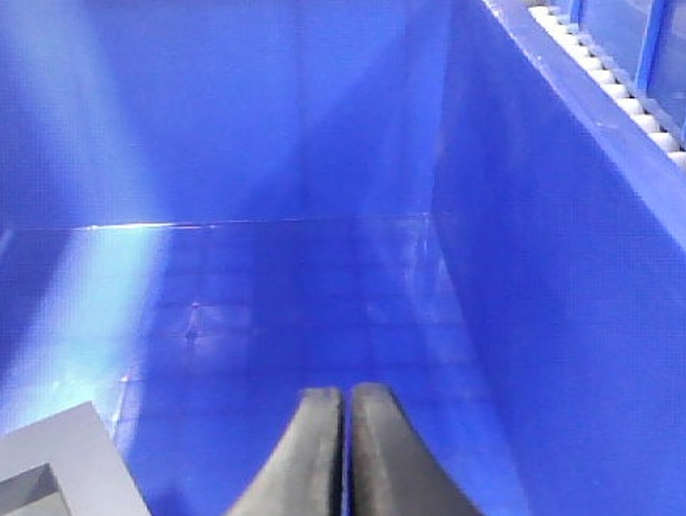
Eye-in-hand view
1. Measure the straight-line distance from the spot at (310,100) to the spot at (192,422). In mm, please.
218
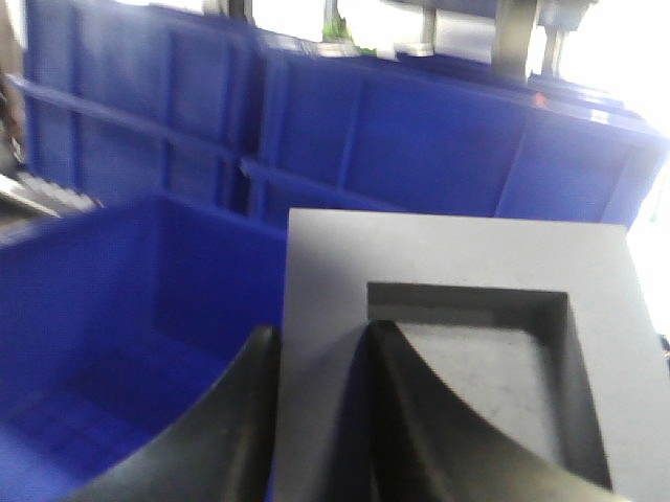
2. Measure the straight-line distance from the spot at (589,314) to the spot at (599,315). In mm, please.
2
